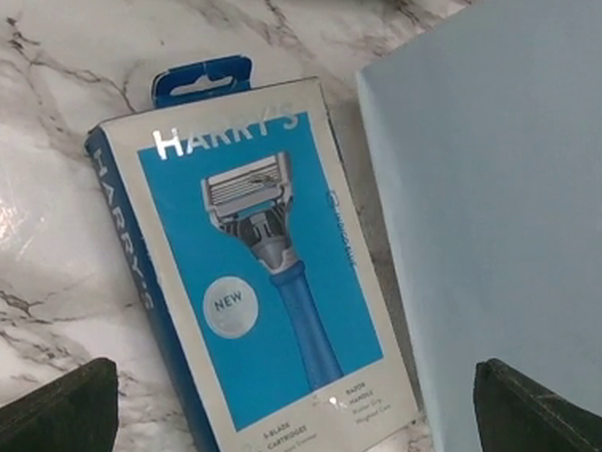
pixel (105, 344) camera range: 11.3 in
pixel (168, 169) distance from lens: 11.0 in
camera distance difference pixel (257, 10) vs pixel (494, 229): 3.0 in
